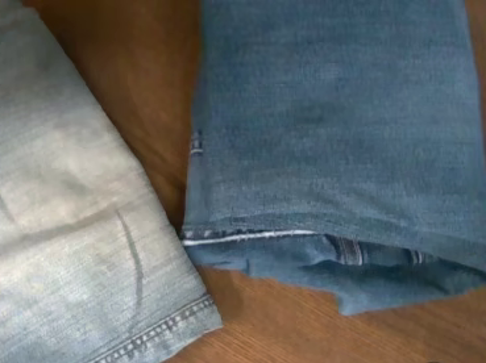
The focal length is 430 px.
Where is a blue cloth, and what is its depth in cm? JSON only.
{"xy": [341, 204], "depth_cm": 24.1}
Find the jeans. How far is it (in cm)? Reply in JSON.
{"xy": [44, 288], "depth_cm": 24.4}
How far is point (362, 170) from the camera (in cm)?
24.6
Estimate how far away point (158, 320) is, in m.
0.25
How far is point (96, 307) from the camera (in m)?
0.25
